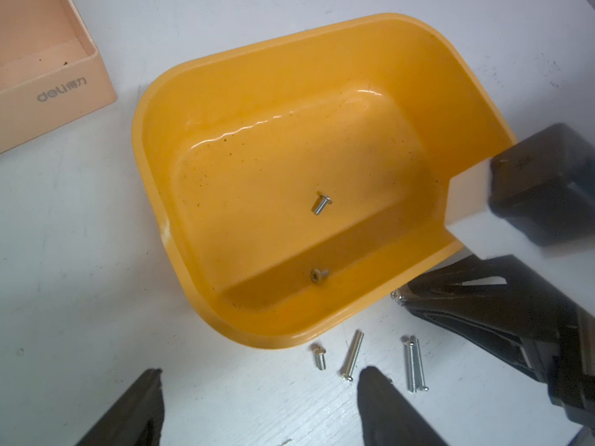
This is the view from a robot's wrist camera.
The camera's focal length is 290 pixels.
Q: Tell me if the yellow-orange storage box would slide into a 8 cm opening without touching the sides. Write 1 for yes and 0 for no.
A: 0
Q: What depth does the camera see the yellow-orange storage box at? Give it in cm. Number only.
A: 15.5
